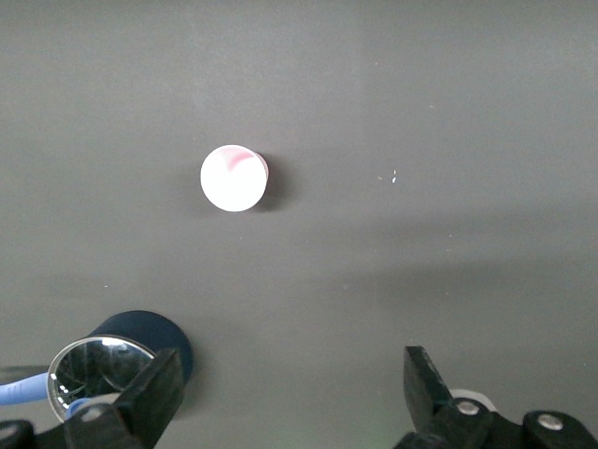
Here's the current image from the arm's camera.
Relative to the pink cup located at x=234, y=178, tell me if the dark blue pot located at x=122, y=358 is right or left in the image.
Answer: Left
Should the pink cup located at x=234, y=178 go down or up in the frame in order to reach the dark blue pot located at x=122, y=358?
Answer: Down
If the gripper moves 0.1 m forward, will its fingertips overshoot the pink cup located at x=234, y=178? Write 1 for yes and 0 for no.
Answer: 0
